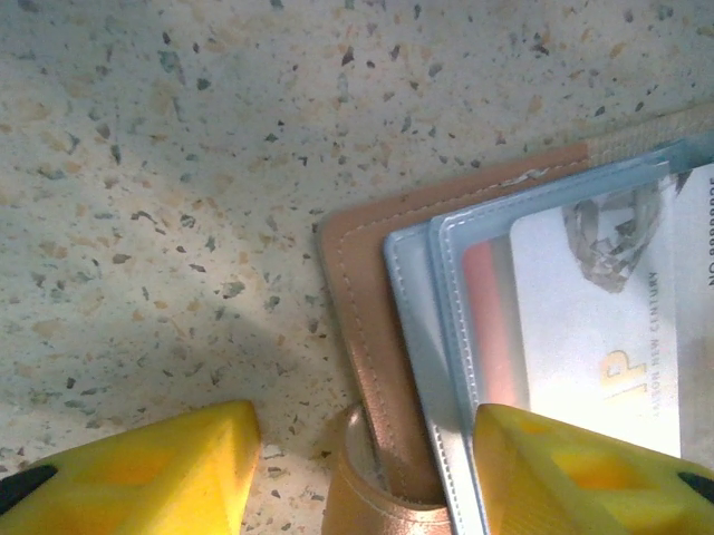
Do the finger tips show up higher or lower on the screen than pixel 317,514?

higher

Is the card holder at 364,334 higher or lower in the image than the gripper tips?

higher

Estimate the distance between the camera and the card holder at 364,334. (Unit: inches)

3.5 inches

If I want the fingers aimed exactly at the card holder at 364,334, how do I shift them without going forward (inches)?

right: 0.0 inches, up: 0.8 inches

